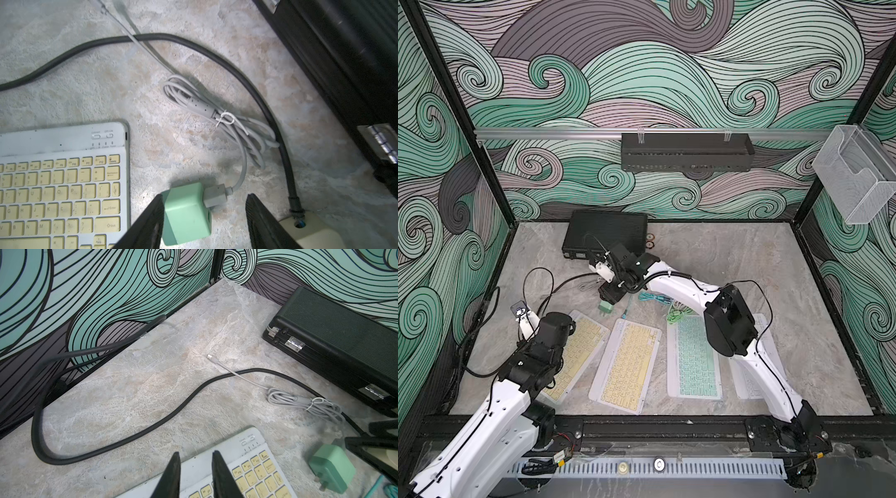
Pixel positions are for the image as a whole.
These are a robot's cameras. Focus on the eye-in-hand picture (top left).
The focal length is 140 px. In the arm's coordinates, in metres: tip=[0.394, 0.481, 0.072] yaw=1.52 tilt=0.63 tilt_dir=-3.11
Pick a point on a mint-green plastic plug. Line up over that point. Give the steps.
Mint-green plastic plug: pixel (187, 213)
Spot straight below the gripper: (205, 186)
Error right in the image ~ -0.016 m
Error up in the image ~ -0.020 m
Image right, in the arm's axes = (cos(yaw), sin(yaw)) = (cos(1.52), sin(1.52)) = (0.051, 0.999)
Image up, in the arm's axes = (-sin(yaw), cos(yaw)) = (-0.999, 0.051)
Move = error right * image right + error up * image up = -0.016 * (0.051, 0.999) + (-0.020) * (-0.999, 0.051) = (0.019, -0.017) m
Target = tip + move = (0.394, 0.481) + (0.019, -0.017) = (0.413, 0.464) m
Distance to move = sqrt(0.019**2 + (-0.017)**2) = 0.025 m
Lined up before moving (within 0.02 m)? 0.025 >= 0.02, so no
